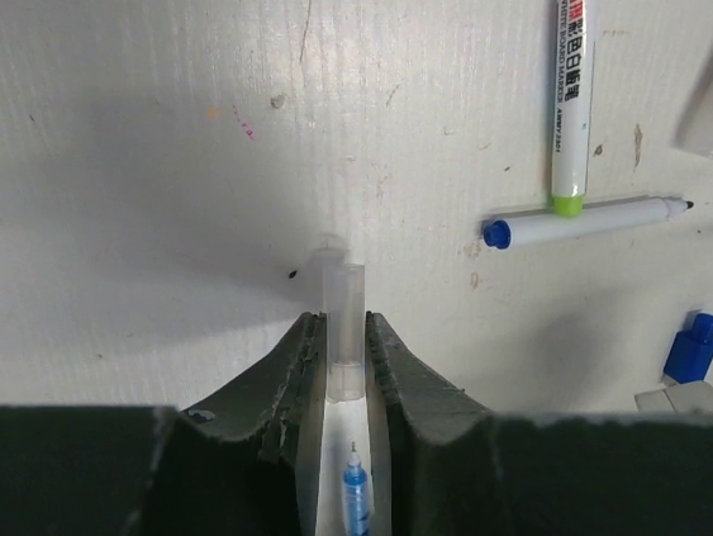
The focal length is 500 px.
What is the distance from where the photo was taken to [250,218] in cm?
14.0

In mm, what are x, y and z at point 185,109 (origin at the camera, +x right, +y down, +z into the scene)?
(-43, -39, 122)

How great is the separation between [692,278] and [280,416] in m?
0.210

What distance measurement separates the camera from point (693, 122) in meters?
0.174

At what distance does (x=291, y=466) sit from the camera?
0.211 feet

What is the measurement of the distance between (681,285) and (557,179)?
0.099m

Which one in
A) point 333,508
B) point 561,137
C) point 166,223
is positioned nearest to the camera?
point 166,223

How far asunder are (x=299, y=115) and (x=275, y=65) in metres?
0.014

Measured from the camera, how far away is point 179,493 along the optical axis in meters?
0.034

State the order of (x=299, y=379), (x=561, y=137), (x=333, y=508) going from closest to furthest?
1. (x=299, y=379)
2. (x=561, y=137)
3. (x=333, y=508)

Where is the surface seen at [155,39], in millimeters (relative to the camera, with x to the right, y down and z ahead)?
(-47, -53, 113)

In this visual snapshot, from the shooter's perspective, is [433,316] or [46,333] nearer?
[46,333]

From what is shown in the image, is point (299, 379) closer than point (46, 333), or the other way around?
point (299, 379)

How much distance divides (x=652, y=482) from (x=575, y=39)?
0.453 ft

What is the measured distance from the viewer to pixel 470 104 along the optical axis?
14.6 centimetres

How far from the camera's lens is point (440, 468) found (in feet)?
0.140

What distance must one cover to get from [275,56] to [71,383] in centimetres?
11.0

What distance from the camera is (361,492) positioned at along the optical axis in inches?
7.18

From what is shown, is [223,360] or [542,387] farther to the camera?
[542,387]

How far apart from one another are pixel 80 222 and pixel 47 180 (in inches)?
0.50

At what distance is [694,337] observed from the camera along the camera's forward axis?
0.224 meters

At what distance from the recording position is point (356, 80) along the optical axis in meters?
0.132

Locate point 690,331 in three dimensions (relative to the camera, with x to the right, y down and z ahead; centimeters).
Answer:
(15.3, 2.9, 22.8)
